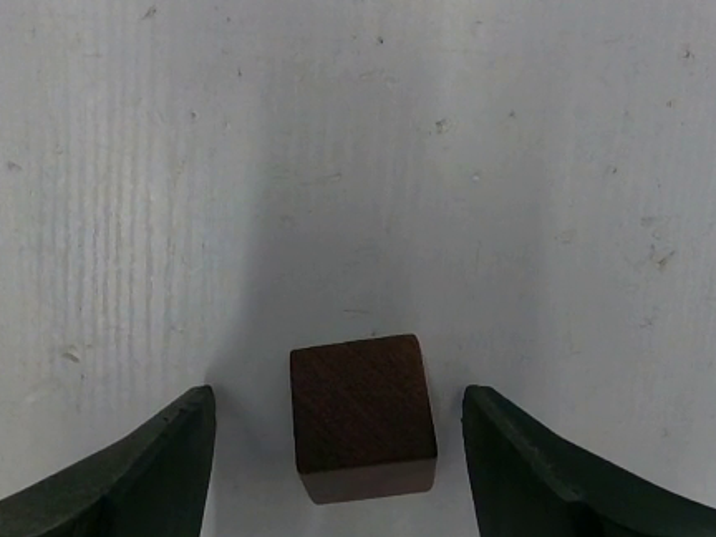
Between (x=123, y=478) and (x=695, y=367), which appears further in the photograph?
(x=695, y=367)

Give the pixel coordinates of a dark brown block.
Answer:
(365, 416)

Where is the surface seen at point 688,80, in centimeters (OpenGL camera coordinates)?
(6.9, 3.9, -13.9)

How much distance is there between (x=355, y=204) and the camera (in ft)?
0.468

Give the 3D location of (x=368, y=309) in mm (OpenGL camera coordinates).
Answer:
(2, -9, -148)

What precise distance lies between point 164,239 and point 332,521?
7.9 centimetres

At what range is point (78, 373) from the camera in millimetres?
148

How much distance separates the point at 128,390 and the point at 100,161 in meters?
0.052

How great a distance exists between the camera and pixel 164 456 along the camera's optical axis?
10.1cm

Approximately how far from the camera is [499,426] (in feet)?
0.366

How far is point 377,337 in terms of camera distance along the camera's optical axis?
0.469 feet

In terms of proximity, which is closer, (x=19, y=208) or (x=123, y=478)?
(x=123, y=478)

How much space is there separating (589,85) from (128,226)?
0.337 feet

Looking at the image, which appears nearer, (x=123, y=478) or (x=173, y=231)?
(x=123, y=478)

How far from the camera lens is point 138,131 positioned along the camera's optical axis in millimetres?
139

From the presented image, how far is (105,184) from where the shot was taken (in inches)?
5.53

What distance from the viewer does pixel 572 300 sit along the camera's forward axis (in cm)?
14.8

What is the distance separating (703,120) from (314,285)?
0.091 m
